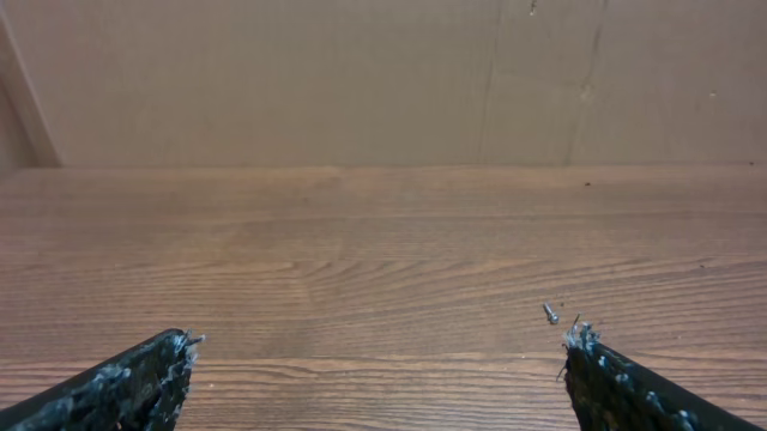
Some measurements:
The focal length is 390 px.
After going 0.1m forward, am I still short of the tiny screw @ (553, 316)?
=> yep
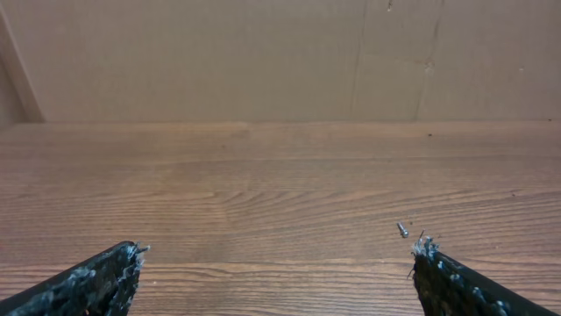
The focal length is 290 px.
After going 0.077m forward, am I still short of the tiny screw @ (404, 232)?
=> yep
